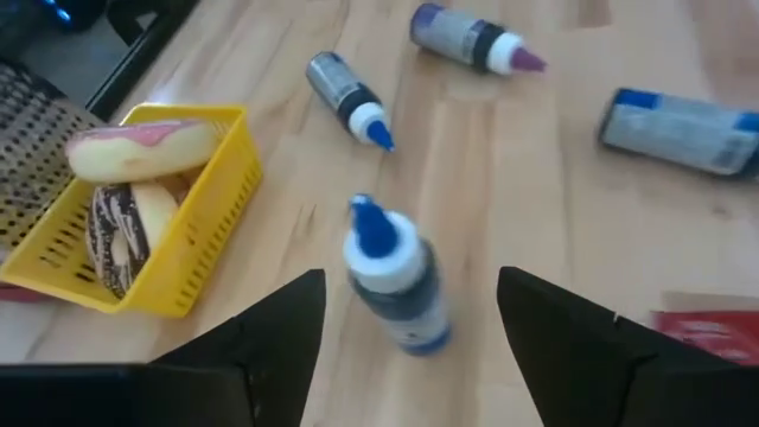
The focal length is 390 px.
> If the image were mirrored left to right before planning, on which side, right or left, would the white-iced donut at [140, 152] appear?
Right.
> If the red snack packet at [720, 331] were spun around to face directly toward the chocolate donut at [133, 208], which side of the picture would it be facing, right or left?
Left.
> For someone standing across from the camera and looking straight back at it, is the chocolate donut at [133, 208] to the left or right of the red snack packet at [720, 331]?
Right.
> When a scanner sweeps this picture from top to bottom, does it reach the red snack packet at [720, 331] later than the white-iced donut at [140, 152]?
Yes.
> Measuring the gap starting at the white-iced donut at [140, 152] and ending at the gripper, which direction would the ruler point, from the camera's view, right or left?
Right.
